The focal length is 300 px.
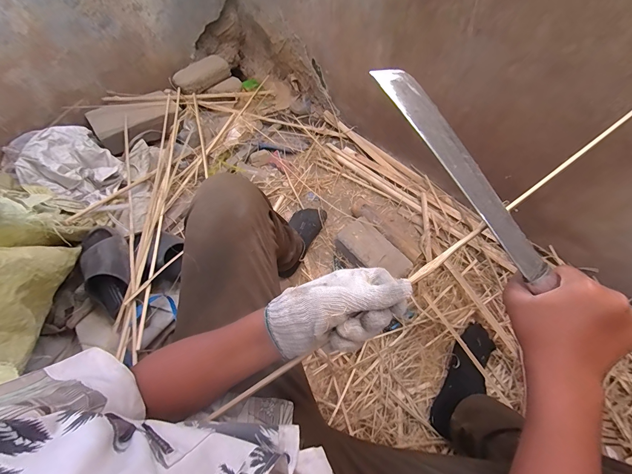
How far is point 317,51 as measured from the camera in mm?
974

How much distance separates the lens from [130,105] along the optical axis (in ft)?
3.325

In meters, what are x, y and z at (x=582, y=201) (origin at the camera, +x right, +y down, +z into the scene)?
(0.568, -0.076, 0.648)

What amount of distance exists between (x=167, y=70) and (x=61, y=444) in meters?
1.197

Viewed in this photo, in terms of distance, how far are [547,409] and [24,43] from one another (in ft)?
4.221

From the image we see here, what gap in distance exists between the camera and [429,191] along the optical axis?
3.065 ft

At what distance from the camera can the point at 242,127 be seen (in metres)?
1.037

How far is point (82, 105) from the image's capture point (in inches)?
37.59

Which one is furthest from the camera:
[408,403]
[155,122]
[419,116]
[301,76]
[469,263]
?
[301,76]

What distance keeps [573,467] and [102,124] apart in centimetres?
129.7

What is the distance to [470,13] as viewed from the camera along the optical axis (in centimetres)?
59.0

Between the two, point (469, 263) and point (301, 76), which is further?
point (301, 76)

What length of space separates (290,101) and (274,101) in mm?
71

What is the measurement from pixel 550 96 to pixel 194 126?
0.980 m

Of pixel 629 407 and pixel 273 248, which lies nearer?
pixel 273 248

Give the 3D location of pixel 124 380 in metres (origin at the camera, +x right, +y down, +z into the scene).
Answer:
(-0.214, 0.160, 0.335)

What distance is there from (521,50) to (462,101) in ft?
0.527

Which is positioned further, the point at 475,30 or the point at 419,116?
the point at 475,30

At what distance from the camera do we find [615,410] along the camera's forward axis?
0.614m

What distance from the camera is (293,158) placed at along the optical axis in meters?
1.029

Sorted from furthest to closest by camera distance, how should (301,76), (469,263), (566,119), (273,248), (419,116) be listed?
(301,76) → (469,263) → (566,119) → (273,248) → (419,116)

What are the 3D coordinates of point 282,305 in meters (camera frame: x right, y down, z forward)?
(-0.036, 0.073, 0.324)

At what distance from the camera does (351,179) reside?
99.9 centimetres
